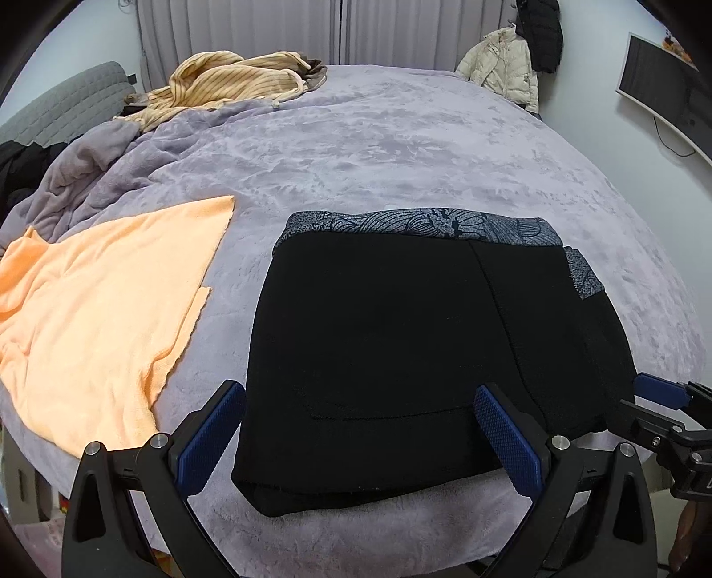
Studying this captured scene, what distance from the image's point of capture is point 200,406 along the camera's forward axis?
0.540 ft

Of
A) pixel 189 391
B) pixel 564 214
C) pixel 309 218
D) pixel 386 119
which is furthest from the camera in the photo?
pixel 386 119

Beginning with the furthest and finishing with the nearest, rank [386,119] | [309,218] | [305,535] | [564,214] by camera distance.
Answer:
[386,119] → [564,214] → [309,218] → [305,535]

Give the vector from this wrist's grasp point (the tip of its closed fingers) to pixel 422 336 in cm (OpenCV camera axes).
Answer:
(3.6, -1.7, 2.0)

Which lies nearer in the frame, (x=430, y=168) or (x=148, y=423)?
(x=148, y=423)

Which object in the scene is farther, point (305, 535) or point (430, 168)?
point (430, 168)

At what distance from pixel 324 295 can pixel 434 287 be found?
2.72 inches

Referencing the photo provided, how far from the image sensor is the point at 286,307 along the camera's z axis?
0.530 feet

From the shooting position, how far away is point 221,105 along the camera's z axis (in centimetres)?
55.1

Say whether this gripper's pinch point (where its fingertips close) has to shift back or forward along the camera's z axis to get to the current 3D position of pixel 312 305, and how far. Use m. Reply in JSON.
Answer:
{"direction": "forward", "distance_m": 0.031}

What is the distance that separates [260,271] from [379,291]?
133mm

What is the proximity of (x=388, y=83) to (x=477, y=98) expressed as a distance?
0.33 metres

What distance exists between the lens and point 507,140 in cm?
46.7

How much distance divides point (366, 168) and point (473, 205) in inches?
6.23

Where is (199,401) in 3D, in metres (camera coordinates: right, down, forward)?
(-0.116, 0.070, 0.167)

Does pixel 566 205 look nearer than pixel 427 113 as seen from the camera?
Yes

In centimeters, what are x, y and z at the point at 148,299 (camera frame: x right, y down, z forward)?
(-21.3, -0.5, 21.9)

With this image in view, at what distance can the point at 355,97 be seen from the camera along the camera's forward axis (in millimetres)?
604

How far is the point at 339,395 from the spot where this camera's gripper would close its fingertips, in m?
0.01

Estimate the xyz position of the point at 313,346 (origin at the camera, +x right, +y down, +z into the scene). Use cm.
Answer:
(-2.4, 2.3, 14.7)

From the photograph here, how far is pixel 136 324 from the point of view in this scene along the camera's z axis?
0.20 m

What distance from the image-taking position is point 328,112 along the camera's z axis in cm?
49.3

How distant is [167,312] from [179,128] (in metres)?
0.55

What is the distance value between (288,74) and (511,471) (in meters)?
1.04

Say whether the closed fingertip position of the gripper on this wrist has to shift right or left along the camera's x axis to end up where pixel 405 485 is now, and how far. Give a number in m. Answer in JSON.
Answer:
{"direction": "right", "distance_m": 0.022}

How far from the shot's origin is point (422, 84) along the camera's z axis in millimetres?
764

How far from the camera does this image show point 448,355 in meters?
0.14
